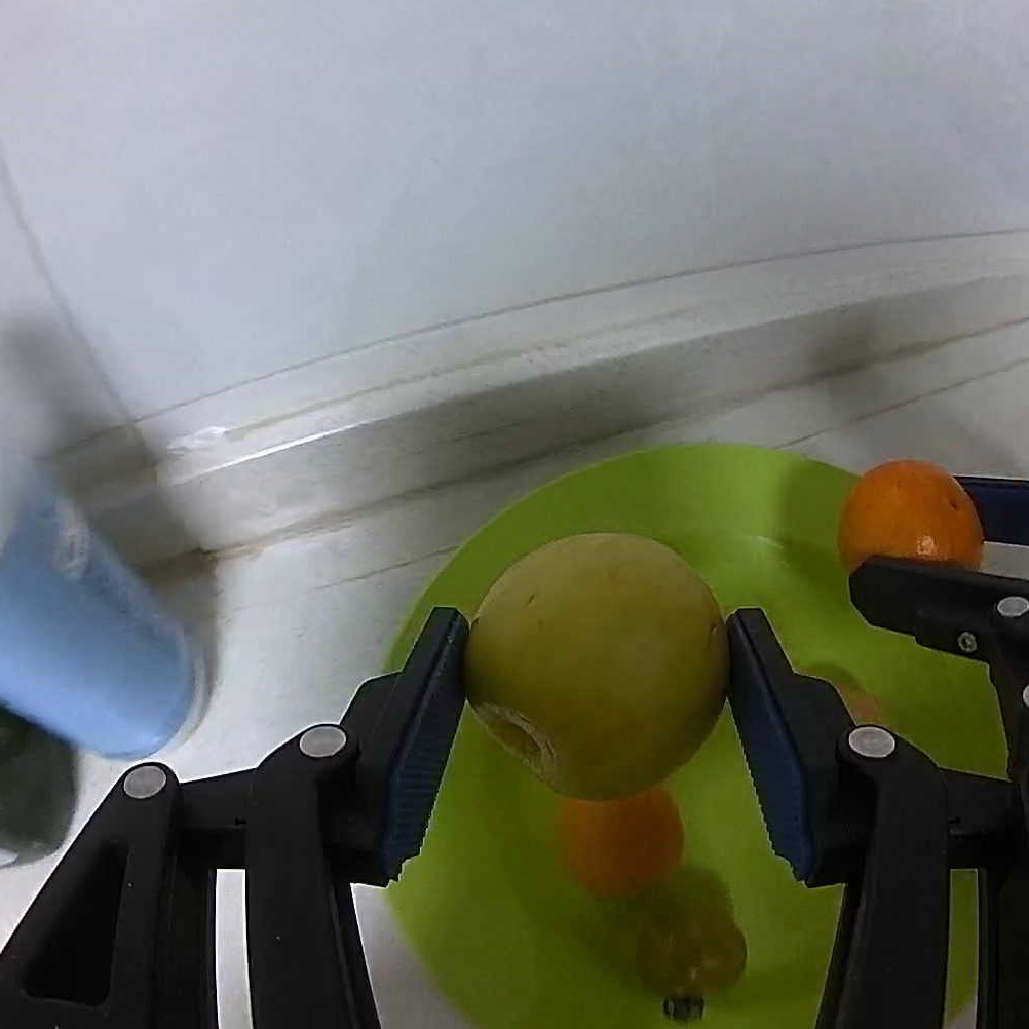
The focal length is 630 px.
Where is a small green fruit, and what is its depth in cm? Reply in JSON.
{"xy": [600, 646], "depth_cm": 9.8}
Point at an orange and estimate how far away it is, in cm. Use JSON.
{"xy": [908, 507], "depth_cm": 14.4}
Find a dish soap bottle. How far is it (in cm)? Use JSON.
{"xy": [98, 651], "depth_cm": 12.0}
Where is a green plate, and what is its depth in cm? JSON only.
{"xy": [531, 957], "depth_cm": 12.7}
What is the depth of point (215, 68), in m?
0.111
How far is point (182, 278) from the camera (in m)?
0.149
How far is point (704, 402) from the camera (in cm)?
26.7
